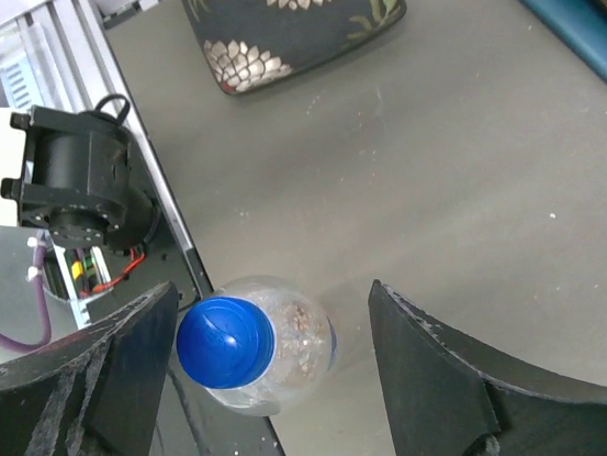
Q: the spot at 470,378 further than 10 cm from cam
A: No
